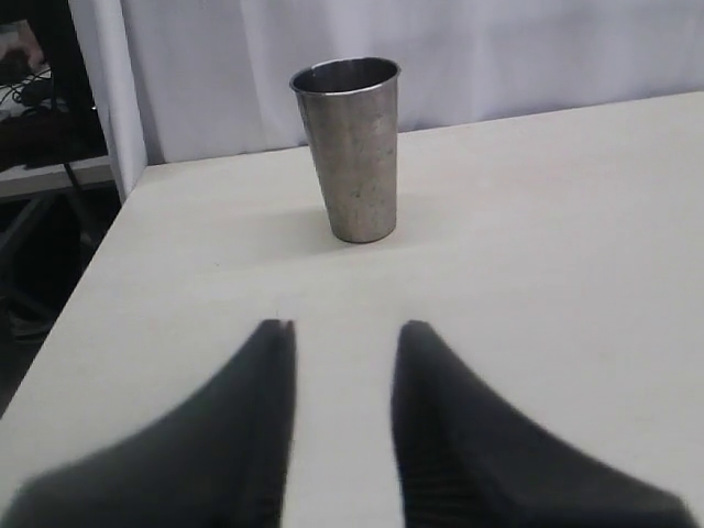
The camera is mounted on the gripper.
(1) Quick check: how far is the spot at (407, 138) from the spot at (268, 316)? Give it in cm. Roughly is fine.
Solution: 33
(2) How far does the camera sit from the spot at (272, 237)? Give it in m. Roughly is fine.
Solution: 0.51
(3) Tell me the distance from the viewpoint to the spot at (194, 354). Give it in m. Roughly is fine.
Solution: 0.39
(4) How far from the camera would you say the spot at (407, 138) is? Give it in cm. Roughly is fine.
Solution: 66
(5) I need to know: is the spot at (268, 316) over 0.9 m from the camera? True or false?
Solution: false
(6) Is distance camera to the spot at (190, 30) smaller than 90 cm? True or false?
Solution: true
